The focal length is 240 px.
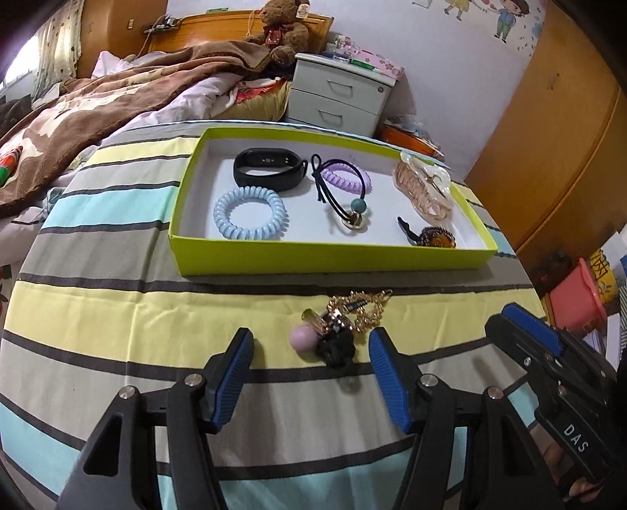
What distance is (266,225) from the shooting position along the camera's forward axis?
0.158 m

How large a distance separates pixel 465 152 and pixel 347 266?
1434 mm

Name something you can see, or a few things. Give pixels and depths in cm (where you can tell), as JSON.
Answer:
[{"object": "lime-green tray", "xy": [329, 259], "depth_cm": 14.2}, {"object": "striped cloth", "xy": [118, 314], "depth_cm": 10.6}, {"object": "pink bin", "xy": [576, 298]}, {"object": "white nightstand", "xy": [341, 94], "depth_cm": 74.3}, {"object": "black band", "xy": [269, 169]}, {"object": "brown blanket", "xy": [98, 102]}]

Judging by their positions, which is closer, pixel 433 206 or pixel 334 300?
pixel 334 300

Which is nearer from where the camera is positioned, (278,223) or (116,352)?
(116,352)

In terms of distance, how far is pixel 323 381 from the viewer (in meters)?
0.117

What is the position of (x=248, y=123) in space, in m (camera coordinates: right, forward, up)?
(-0.082, 0.272, 0.196)

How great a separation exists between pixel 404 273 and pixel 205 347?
0.480 feet

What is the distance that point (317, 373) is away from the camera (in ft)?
0.391

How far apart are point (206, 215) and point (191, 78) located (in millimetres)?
656

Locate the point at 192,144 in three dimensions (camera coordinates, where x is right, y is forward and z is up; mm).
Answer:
(-129, 218, 138)

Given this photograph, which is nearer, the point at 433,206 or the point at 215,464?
the point at 215,464

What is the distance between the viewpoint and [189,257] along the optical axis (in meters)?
0.118

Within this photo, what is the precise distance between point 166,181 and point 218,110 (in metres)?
0.581

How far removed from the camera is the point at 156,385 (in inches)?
3.65

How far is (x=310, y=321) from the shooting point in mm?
123

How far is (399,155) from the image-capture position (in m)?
0.250

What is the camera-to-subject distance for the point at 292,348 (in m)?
0.124
